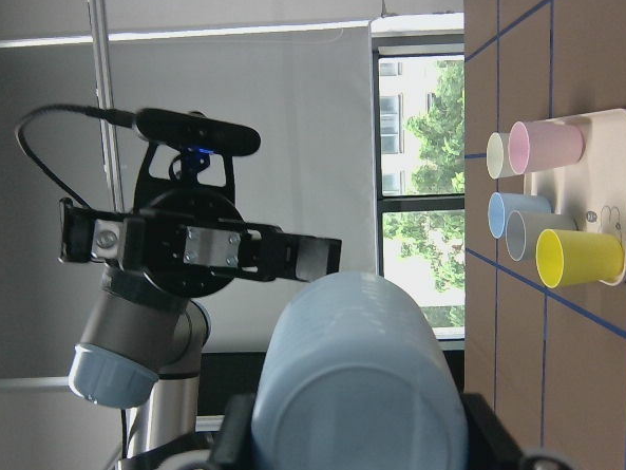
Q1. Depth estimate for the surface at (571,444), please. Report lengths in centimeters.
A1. around 76.7 cm

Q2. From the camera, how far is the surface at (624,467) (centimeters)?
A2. around 62.5 cm

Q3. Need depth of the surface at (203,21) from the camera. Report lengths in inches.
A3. around 83.0 in

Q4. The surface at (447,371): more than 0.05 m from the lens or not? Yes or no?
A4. yes

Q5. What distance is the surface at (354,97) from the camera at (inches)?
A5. around 84.1 in

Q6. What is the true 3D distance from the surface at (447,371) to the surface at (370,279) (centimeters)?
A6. around 5.3 cm

